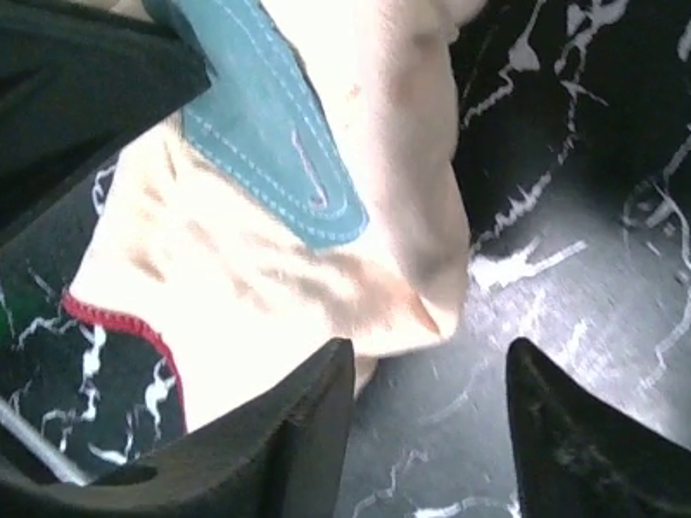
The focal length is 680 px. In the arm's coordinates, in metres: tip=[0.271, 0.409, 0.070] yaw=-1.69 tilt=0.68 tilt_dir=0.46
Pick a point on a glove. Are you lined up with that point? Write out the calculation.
Glove: pixel (285, 216)
Going straight down, the gripper lands at: (463, 321)
Offset right in the image ~ -0.054 m
Offset up in the image ~ 0.020 m
Image right, in the arm's axes = (cos(yaw), sin(yaw)) = (cos(-1.69), sin(-1.69)) = (-0.119, -0.993)
Image up, in the arm's axes = (-sin(yaw), cos(yaw)) = (0.993, -0.119)
Move = offset right * image right + offset up * image up = -0.054 * (-0.119, -0.993) + 0.020 * (0.993, -0.119) = (0.026, 0.051) m
Goal = tip + move = (0.271, 0.409) + (0.026, 0.051) = (0.297, 0.460) m
Distance to move = sqrt(0.026**2 + 0.051**2) = 0.057 m
Lined up (within 0.02 m)? 0.057 >= 0.02, so no
